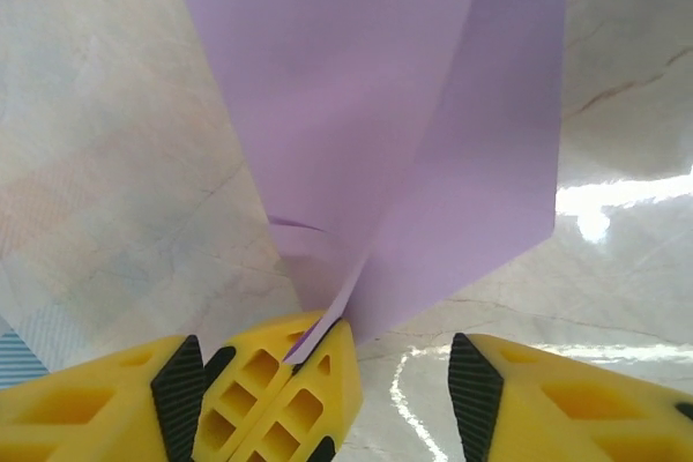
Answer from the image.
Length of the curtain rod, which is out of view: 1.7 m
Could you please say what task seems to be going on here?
Cutting or handling purple paper
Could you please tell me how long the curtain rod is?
The curtain rod is 1.7 m long.
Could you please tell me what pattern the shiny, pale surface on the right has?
Marble-like veins
The paper at pixel [393, 81], left of the hand or right of it?
right
How far should the end effector advance along its axis to be level with the paper at pixel [393, 81] (centimetres)?
Roughly 5.6 centimeters.
Looking at this wrist-camera photo, should the end effector go up or down to be pointed right at the paper at pixel [393, 81]?
Up, as the camera sees it.
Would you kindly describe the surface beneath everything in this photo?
It is a glossy, pale surface with a marble-like look, reflecting bright light.
